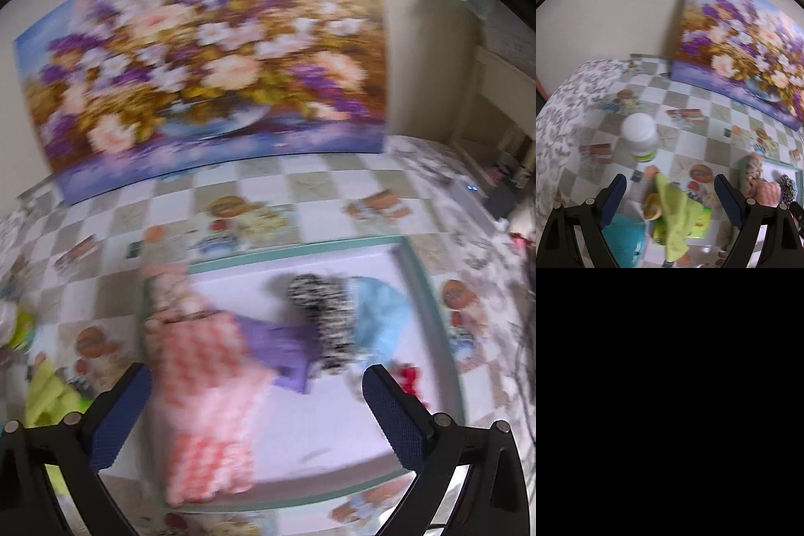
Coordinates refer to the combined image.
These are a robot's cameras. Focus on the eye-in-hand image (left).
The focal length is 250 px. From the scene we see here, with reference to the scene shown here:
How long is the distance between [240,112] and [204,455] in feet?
1.359

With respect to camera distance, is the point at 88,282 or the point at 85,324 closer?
the point at 85,324

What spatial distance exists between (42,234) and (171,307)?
1.233 feet

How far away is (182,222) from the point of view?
314mm

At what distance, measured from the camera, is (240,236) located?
297mm

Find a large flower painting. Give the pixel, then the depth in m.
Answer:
(208,83), 0.283 m

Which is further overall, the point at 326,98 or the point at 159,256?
the point at 326,98

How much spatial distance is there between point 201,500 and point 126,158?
1.515ft

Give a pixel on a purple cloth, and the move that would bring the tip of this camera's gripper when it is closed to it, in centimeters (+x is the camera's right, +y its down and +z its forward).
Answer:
[279,351], offset (1.6, 2.4, 8.7)

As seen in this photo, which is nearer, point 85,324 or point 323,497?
point 323,497

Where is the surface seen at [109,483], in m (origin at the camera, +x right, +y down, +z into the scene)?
(-0.167, 0.225, 0.153)

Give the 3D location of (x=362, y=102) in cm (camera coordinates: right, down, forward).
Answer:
(15.1, -26.3, 31.8)

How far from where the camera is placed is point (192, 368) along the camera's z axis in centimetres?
17.2

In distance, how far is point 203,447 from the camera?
0.536ft

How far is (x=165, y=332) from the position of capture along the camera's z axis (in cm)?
19.4

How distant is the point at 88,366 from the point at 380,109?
0.549 metres

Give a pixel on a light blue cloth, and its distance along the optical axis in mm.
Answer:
(378, 313), 217 mm

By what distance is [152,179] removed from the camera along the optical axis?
0.369m

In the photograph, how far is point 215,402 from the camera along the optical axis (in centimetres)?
17.0

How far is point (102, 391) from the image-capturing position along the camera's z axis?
0.208 metres
